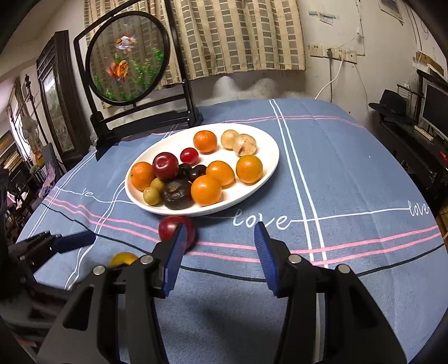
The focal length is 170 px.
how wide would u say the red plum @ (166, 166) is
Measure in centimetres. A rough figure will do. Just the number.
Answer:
4
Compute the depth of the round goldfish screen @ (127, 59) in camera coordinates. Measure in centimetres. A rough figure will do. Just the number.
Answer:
33
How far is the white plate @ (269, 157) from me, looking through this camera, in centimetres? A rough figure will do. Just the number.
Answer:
25
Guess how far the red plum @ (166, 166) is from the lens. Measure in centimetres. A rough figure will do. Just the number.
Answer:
22
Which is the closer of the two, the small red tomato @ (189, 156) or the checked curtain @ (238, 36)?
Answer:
small red tomato
